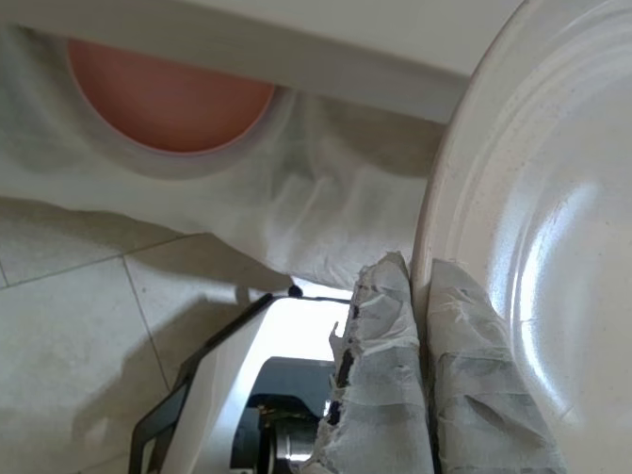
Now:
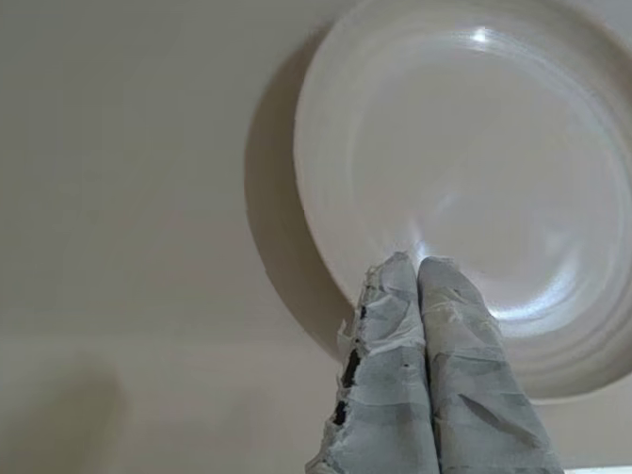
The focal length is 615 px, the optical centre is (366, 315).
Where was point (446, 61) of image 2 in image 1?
out of view
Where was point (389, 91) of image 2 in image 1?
out of view
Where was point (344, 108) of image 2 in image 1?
out of view
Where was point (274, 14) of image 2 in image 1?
out of view
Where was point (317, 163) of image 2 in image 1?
out of view
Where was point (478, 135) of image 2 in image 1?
out of view
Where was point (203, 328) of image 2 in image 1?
out of view
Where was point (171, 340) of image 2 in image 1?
out of view
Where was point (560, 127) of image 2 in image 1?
out of view
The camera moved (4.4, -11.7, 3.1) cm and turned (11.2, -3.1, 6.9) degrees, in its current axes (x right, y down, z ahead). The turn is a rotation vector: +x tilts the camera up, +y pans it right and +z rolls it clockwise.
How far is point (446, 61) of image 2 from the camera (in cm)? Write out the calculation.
Match in image 1: out of view, so can't triangulate
Estimated depth ≈ 29.6 cm
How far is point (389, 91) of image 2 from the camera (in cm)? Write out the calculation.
Match in image 1: out of view, so can't triangulate
Estimated depth ≈ 28.3 cm
